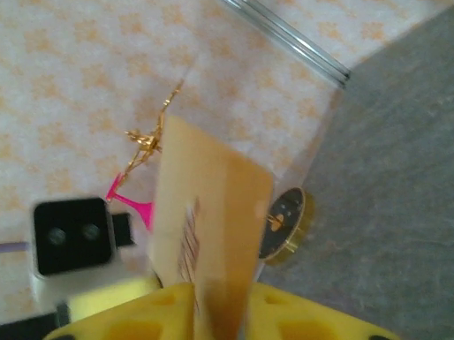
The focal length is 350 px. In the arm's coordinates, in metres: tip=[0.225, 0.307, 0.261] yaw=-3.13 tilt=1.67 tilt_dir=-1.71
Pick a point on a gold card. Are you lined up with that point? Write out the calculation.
Gold card: pixel (213, 193)
Spot straight below the gripper: (221, 299)
Gap right in the picture: about 0.023 m, ignoring height (the point only appears left of the landing spot because of the viewpoint)
Gap up in the picture: about 0.003 m
Picture right, in the arm's axes = (cos(yaw), sin(yaw)) = (cos(-3.13), sin(-3.13)) = (-1.000, -0.012)
Picture up, in the arm's axes = (-sin(yaw), cos(yaw)) = (0.012, -1.000)
Move = gap right * picture right + gap up * picture up = 0.023 * (-1.000, -0.012) + 0.003 * (0.012, -1.000) = (-0.023, -0.003) m
Target = tip + move = (0.225, 0.307) + (-0.023, -0.003) = (0.202, 0.304) m
Length of the move = sqrt((-0.023)^2 + (-0.003)^2) = 0.023 m
Lined up (within 0.02 m)? 0.023 >= 0.02, so no
